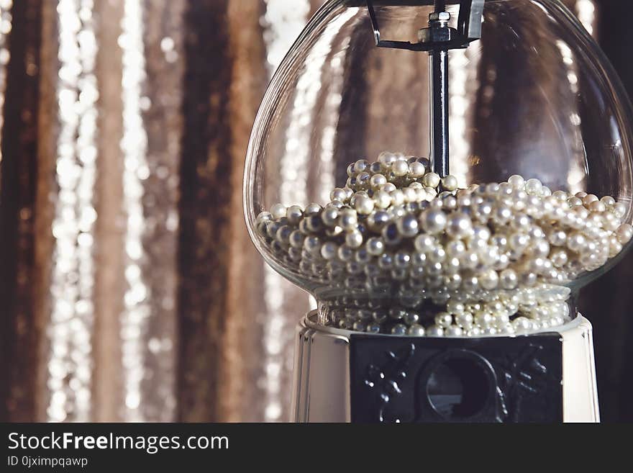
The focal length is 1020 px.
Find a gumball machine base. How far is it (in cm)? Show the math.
Pixel: (444, 376)
Edge pixels: (293, 376), (593, 378)
Span in pixels = √((593 - 293)² + (378 - 376)²) = 300 px
Physical span ≈ 12.8 cm
Depth = focal length · physical span / span in pixels = 1020 · 12.8 / 300 = 43.5 cm
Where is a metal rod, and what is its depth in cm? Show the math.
Pixel: (439, 111)
Edge pixels: (438, 49), (441, 176)
Span in pixels = √((441 - 438)² + (176 - 49)²) = 127 px
Physical span ≈ 6.1 cm
Depth = focal length · physical span / span in pixels = 1020 · 6.1 / 127 = 49.0 cm
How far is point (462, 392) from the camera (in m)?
0.435
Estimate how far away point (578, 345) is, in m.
0.448
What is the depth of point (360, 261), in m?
0.422
